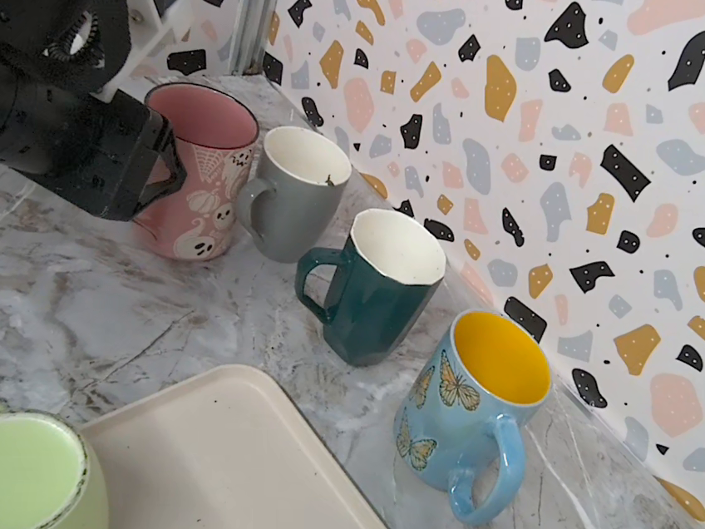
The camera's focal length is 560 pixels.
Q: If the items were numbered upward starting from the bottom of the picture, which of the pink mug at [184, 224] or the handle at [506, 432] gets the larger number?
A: the pink mug
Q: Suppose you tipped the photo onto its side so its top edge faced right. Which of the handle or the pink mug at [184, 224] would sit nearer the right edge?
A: the pink mug
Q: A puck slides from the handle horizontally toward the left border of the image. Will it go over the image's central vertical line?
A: yes
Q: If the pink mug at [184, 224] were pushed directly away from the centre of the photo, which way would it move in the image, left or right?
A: left
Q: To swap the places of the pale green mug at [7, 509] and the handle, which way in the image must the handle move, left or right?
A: left
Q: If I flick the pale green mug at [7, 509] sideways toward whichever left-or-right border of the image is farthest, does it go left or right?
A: right
